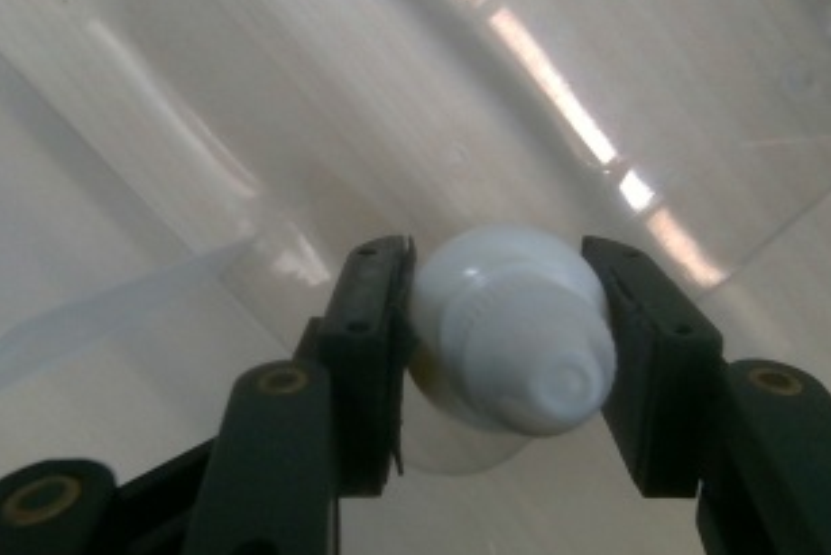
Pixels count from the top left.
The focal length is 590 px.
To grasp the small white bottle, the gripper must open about 2.7 cm.
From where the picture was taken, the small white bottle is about 7.1 cm away.
